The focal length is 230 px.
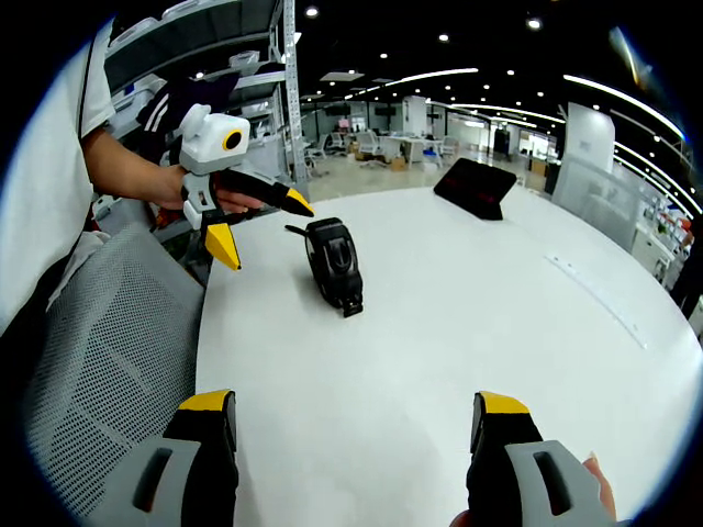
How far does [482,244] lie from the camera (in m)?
0.363

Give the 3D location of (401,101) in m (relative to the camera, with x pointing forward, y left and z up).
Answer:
(4.514, -1.177, 4.454)

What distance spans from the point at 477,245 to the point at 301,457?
38.8cm

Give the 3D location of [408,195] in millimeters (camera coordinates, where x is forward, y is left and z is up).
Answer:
(573, -140, 218)

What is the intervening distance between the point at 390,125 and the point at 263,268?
6.037m

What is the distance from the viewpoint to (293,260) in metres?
0.350

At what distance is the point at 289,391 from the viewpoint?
0.181m

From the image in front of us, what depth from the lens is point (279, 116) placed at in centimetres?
120.7

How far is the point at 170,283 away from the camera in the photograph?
9.89 inches

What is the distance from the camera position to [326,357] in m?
0.210

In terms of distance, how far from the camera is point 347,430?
0.152 meters

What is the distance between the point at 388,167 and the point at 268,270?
173.12 inches

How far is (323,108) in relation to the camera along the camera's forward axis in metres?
4.480

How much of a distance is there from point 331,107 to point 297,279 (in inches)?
233.01

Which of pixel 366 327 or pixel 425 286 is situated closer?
pixel 366 327

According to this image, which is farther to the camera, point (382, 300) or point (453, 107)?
point (453, 107)

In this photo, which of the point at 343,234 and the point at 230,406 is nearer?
the point at 230,406

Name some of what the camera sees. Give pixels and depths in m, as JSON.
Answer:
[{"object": "tape measure", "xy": [336, 265], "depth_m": 0.241}]
